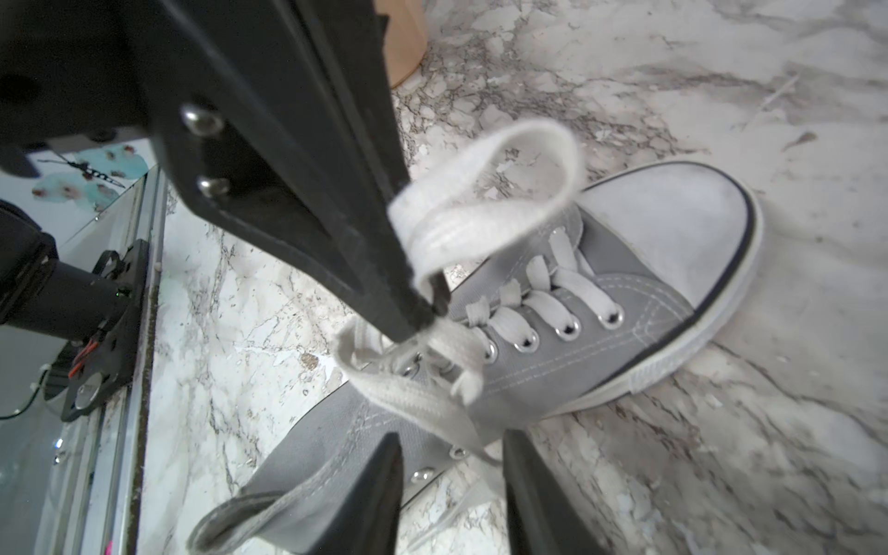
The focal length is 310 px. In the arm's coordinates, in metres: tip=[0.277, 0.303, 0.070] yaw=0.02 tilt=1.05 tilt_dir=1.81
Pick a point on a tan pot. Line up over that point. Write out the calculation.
Tan pot: at (405, 43)
Where the gripper would land: (496, 462)
Error right in the image ~ -0.058 m
Error up in the image ~ 0.341 m
Image right, in the arm's axes = (cos(yaw), sin(yaw)) = (cos(0.02), sin(0.02)) = (1.000, 0.020)
Image up, in the arm's axes = (-sin(yaw), cos(yaw)) = (-0.020, 1.000)
Move = error right * image right + error up * image up = -0.058 * (1.000, 0.020) + 0.341 * (-0.020, 1.000) = (-0.065, 0.340) m
Target = tip + move = (0.277, 0.303) + (-0.065, 0.340) = (0.212, 0.643) m
Length of the move = sqrt((-0.065)**2 + 0.340**2) = 0.346 m
Lined up to begin with (within 0.02 m)? 0.346 >= 0.02, so no
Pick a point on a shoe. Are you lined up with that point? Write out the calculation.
Shoe: at (612, 280)
Where the gripper would land: (496, 462)
Error right in the image ~ 0.060 m
Error up in the image ~ 0.054 m
Image right, in the arm's axes = (cos(yaw), sin(yaw)) = (cos(0.02), sin(0.02)) = (1.000, 0.020)
Image up, in the arm's axes = (-sin(yaw), cos(yaw)) = (-0.020, 1.000)
Move = error right * image right + error up * image up = 0.060 * (1.000, 0.020) + 0.054 * (-0.020, 1.000) = (0.059, 0.055) m
Target = tip + move = (0.277, 0.303) + (0.059, 0.055) = (0.336, 0.358) m
Length of the move = sqrt(0.059**2 + 0.055**2) = 0.081 m
Lined up (within 0.02 m)? 0.081 >= 0.02, so no
